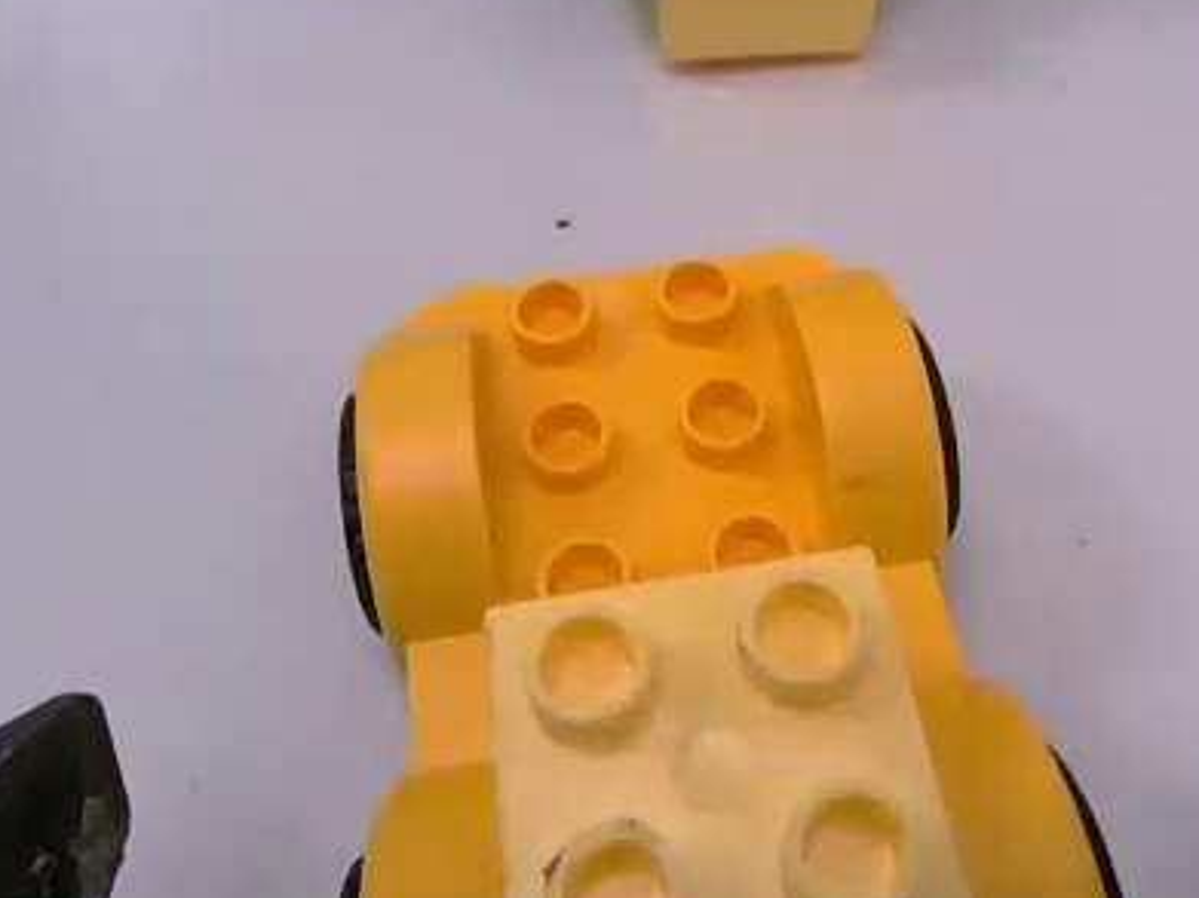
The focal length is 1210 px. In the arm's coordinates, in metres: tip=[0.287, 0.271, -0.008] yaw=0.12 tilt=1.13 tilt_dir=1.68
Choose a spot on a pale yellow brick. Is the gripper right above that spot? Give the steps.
Pale yellow brick: at (749, 795)
Where the gripper would land: (711, 758)
Offset right in the picture ≈ 0.002 m
Offset up in the picture ≈ -0.005 m
Picture right, in the arm's axes = (cos(yaw), sin(yaw)) = (cos(0.12), sin(0.12)) = (0.993, 0.120)
Picture up, in the arm's axes = (-sin(yaw), cos(yaw)) = (-0.120, 0.993)
Move = offset right × picture right + offset up × picture up = 0.002 × (0.993, 0.120) + (-0.005) × (-0.120, 0.993) = (0.003, -0.005) m
Target = tip + move = (0.287, 0.271) + (0.003, -0.005) = (0.290, 0.266) m
Length of the move = √(0.003² + (-0.005)²) = 0.006 m
Lined up (within 0.02 m)? 0.006 < 0.02, so yes
